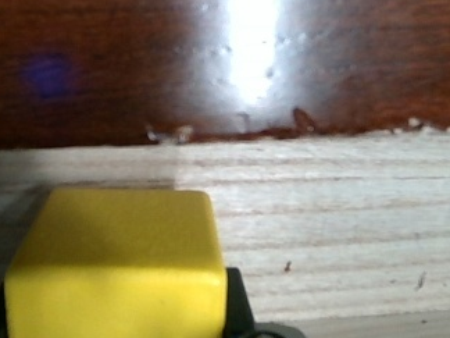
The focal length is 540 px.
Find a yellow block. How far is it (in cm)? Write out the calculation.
Pixel: (115, 283)
Edges: (7, 310), (224, 310)
Apparent span = 224 − 7 = 217 px
True span ≈ 4.8 cm
Distance = focal length × true span / apparent span = 540 × 4.8 / 217 = 11.9 cm
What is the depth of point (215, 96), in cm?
9.3
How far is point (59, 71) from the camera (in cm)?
8.9
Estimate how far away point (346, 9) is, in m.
0.095
